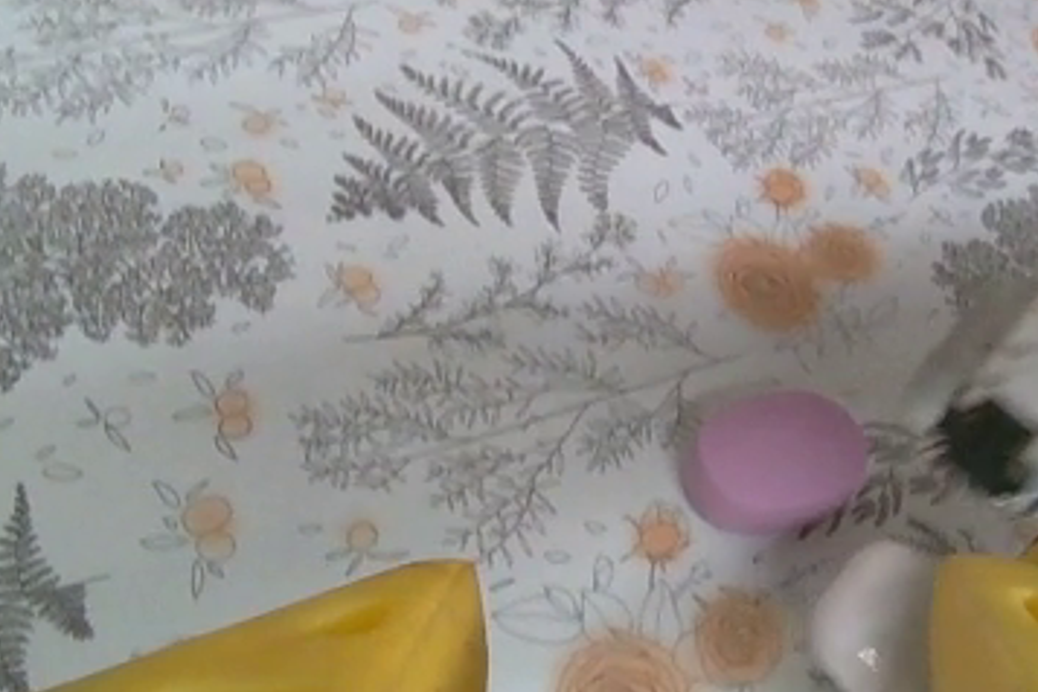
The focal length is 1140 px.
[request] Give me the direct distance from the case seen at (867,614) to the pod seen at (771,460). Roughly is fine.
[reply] 7 cm
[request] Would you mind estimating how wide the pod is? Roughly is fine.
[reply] 6 cm
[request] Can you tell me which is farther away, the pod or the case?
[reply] the pod
